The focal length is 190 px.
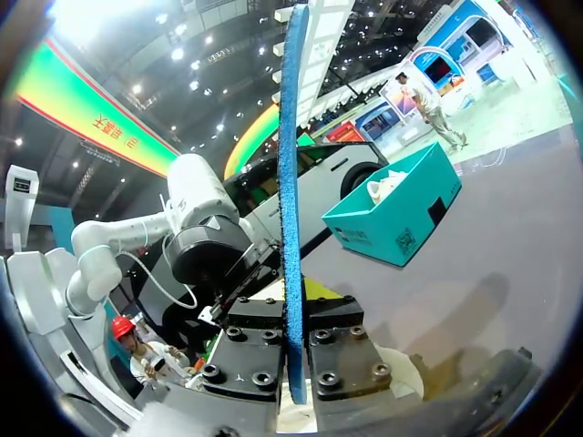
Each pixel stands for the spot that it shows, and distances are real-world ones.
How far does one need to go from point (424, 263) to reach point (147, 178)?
678.4 cm

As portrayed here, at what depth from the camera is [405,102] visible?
5033 mm

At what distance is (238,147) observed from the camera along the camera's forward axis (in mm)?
6419

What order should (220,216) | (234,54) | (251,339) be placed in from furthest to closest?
(234,54) → (220,216) → (251,339)

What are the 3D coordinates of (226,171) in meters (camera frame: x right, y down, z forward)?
(-2.381, -1.351, 6.454)

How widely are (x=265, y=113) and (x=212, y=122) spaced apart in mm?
1995

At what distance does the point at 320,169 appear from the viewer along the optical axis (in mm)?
2670

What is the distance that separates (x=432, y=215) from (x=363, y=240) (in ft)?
0.581

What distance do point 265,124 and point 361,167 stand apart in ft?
16.352

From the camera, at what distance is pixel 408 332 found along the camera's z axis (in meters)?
0.191

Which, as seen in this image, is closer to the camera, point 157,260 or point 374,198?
point 374,198

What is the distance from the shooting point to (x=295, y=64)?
0.225 feet

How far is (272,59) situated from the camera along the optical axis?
4929 millimetres

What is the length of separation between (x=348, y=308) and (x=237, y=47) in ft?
20.704

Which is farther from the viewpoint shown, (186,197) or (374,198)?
(374,198)

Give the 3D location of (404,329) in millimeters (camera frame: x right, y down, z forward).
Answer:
(158, 170, 202)

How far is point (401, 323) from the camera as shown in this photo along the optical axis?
0.217m

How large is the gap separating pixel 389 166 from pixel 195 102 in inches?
244.00

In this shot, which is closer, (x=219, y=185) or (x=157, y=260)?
(x=219, y=185)

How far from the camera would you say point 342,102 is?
22.754 feet

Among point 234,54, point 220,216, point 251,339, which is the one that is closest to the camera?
point 251,339

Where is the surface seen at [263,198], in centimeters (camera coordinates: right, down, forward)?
(-42.7, -16.8, 272.9)

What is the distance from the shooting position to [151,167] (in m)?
4.612
